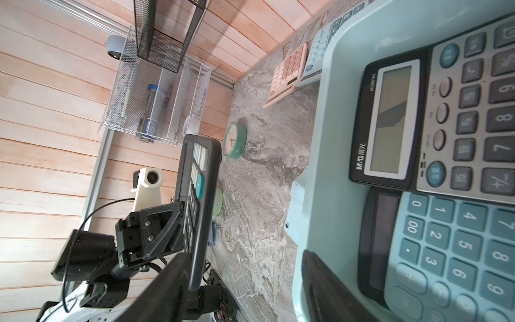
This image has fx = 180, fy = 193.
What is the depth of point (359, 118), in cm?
21.0
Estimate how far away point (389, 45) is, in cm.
18.7
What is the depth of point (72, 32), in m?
0.607
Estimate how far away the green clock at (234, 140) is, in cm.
61.2
